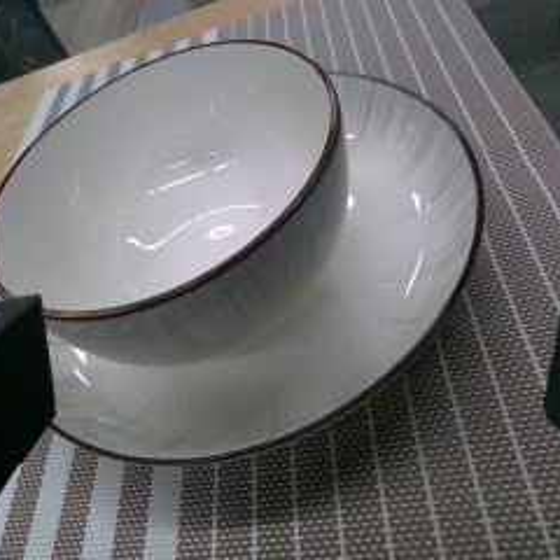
In reality, the bowl is 10.4 cm wide.
Of the bowl and the placemat, the camera is closer to the placemat.
